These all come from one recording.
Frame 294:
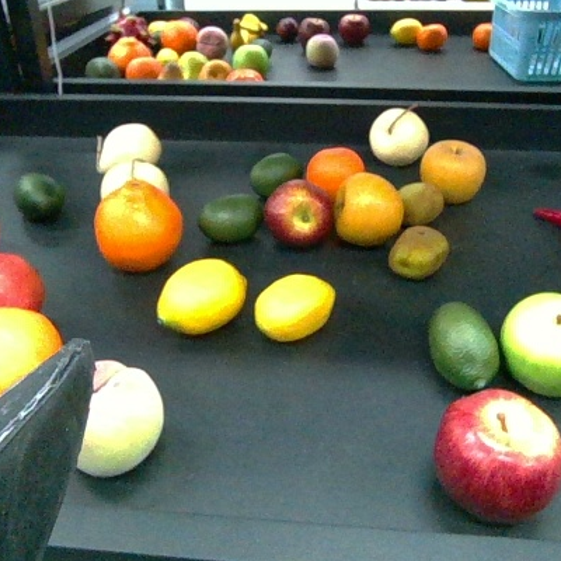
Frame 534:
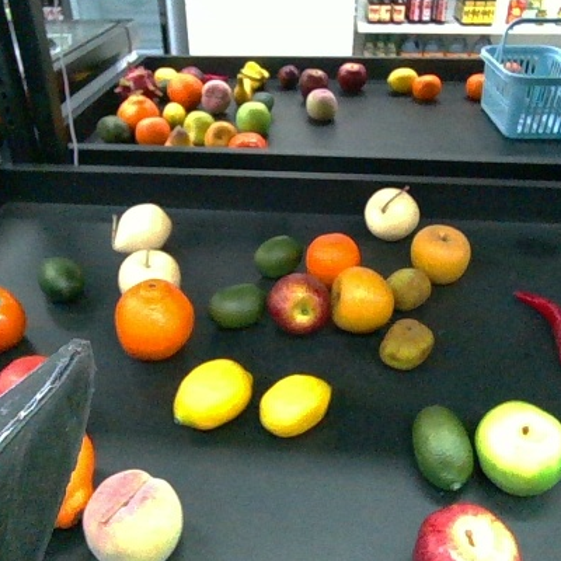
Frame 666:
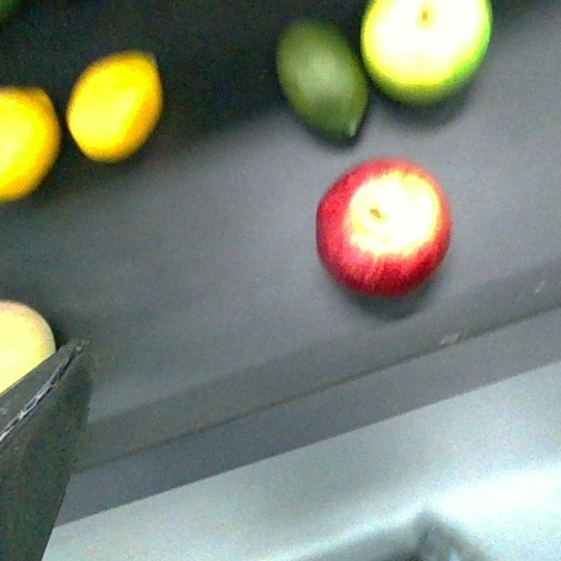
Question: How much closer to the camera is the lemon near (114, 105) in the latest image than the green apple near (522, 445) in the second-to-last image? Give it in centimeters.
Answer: 14.0 cm

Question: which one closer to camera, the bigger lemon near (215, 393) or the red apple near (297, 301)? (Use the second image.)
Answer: the bigger lemon

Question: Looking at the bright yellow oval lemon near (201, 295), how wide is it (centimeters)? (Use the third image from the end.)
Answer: 8.9 cm

